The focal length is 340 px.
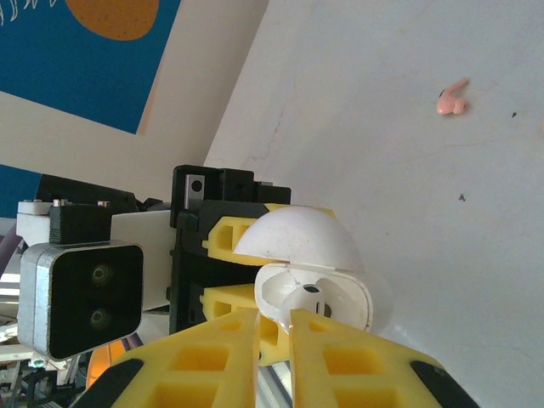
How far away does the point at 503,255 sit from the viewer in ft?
0.740

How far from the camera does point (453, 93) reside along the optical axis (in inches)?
10.92

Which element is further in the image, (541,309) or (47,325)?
(541,309)

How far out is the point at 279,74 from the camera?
1.687 feet

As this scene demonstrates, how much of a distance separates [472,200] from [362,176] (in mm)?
110

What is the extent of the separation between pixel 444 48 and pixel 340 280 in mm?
286

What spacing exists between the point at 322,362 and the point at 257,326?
0.024 metres

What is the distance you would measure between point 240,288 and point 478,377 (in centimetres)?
18.5

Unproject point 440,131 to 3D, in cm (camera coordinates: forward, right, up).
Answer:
(28.1, 14.4, 6.2)

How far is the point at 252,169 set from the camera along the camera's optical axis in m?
0.517

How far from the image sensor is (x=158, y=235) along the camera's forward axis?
0.581 feet

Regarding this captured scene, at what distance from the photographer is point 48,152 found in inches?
23.44

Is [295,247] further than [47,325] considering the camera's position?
No

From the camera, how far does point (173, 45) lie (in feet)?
2.027

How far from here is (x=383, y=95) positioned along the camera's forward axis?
0.339 meters

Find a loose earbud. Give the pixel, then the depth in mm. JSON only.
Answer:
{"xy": [452, 99], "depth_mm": 268}

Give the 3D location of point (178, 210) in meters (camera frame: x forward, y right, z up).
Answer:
(0.178, -0.049, -0.003)

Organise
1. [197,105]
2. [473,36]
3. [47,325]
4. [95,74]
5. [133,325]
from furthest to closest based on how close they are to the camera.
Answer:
[197,105], [95,74], [473,36], [133,325], [47,325]
